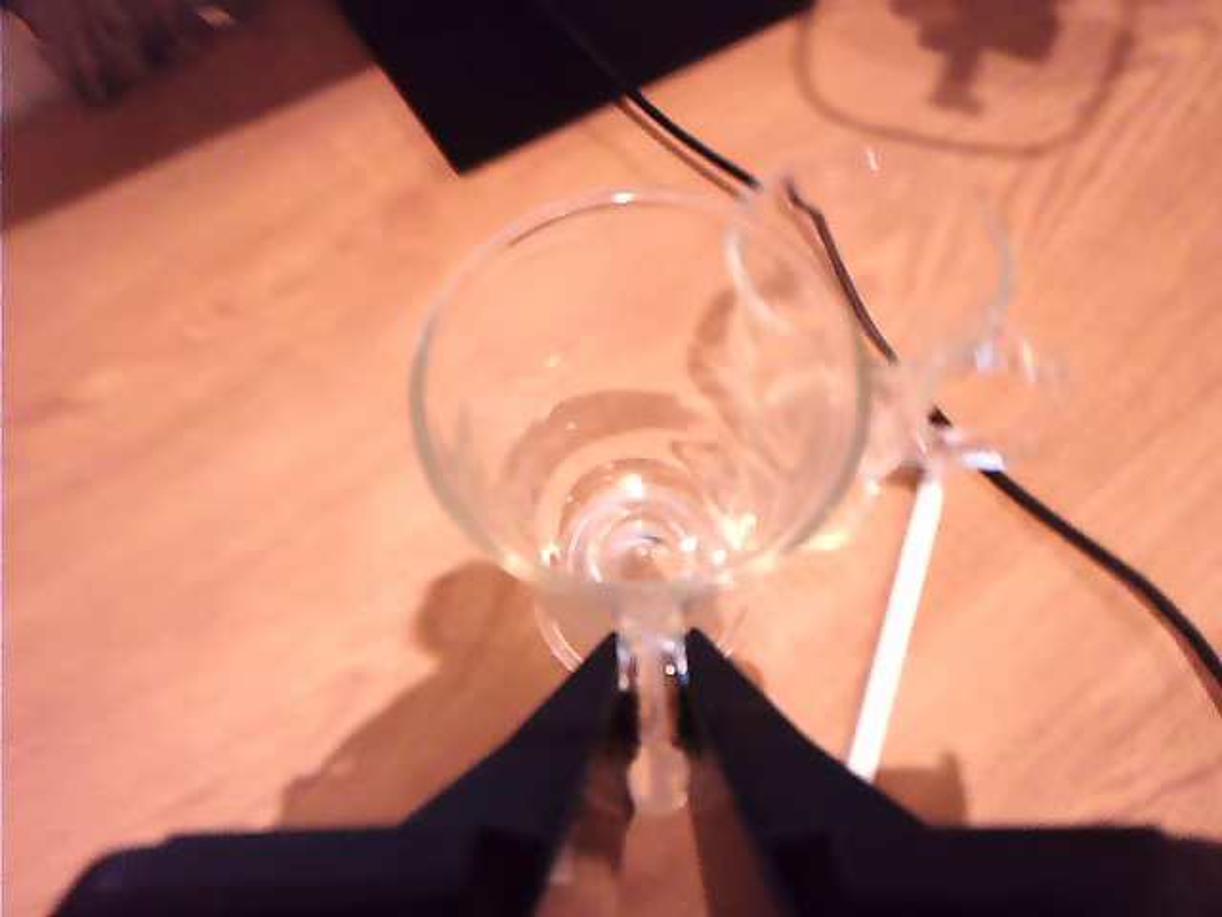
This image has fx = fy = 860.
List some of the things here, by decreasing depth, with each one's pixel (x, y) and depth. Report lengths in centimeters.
- black flat panel: [485, 79]; 38.1 cm
- white stick: [883, 681]; 25.3 cm

